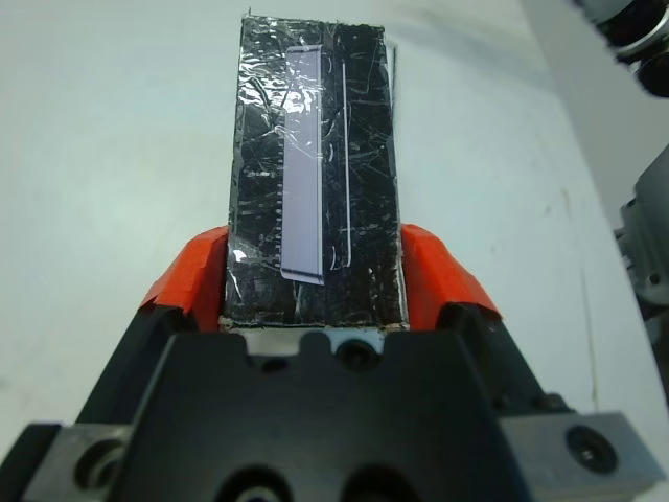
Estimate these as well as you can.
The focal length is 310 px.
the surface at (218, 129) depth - 0.185 m
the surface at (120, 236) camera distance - 0.141 m
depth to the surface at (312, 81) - 0.128 m
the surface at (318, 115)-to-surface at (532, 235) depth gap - 0.073 m
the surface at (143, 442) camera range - 0.043 m
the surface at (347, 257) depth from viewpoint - 0.110 m
